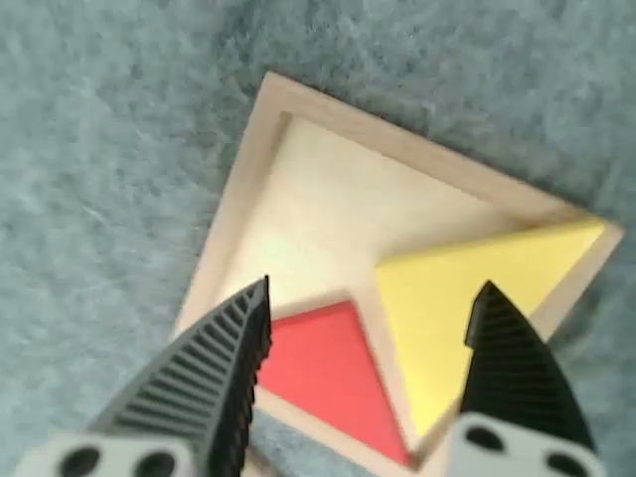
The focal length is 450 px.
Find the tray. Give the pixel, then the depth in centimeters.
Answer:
[249,169], 16.4 centimeters

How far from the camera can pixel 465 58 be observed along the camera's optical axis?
144mm

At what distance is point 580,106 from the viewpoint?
140mm

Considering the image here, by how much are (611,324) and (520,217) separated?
0.048 meters

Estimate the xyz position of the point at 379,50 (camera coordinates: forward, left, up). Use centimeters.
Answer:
(15.0, -2.1, 6.3)

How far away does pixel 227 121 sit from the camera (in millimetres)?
171

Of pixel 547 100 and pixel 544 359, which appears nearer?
pixel 544 359

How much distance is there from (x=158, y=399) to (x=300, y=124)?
109 millimetres

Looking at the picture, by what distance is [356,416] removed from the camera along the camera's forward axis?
17.7cm

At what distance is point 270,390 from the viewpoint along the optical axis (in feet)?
0.611

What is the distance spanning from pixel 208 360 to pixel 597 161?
0.131 m

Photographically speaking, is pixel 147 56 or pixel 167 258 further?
pixel 167 258

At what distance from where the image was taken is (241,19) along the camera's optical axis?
0.526ft

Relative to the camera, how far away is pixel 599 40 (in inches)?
5.28

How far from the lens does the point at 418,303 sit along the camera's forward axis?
15.9 centimetres

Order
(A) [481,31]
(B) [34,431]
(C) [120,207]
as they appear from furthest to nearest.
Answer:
(B) [34,431], (C) [120,207], (A) [481,31]

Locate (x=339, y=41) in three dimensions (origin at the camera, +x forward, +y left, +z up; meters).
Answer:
(0.153, -0.008, 0.067)

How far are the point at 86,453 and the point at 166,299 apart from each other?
0.428ft
